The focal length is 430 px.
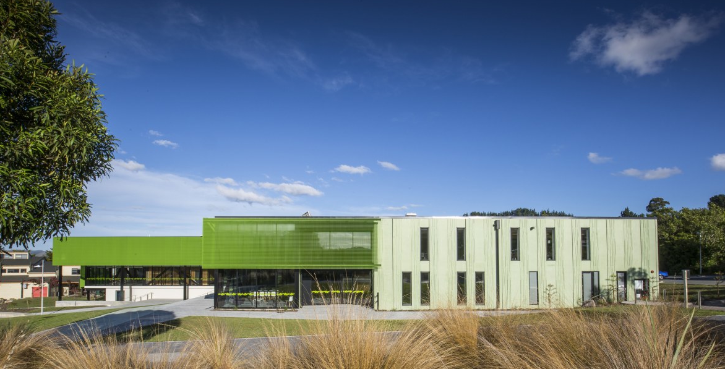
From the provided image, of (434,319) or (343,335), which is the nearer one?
(343,335)

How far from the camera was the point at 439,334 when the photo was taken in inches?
226

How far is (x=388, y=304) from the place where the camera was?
23.2 metres

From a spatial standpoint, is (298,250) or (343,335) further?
(298,250)

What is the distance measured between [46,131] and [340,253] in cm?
1637

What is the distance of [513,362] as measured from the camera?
435 cm

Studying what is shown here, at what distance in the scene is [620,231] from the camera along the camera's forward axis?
79.9 feet

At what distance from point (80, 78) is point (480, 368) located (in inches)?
399

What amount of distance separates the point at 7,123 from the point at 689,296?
2971 centimetres

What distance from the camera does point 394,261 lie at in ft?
76.8

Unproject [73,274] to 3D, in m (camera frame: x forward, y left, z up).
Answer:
(49.83, 33.84, -10.49)

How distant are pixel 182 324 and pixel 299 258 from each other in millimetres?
7328

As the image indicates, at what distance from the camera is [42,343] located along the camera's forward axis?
6.17 m

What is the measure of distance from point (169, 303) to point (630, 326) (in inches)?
1064

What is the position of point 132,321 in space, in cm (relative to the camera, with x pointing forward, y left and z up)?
(1660, 893, -531)

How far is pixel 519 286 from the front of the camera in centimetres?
2350

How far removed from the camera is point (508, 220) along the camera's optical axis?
23.7 m

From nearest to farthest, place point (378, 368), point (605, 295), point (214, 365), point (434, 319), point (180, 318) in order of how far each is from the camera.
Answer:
point (378, 368) → point (214, 365) → point (434, 319) → point (180, 318) → point (605, 295)

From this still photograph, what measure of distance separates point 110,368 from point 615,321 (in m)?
6.14

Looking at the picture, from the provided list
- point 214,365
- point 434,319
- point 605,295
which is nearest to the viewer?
point 214,365

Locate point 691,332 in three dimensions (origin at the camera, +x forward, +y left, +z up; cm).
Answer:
(461, -345, -156)

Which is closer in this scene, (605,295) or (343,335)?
(343,335)

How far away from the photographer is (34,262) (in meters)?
51.9
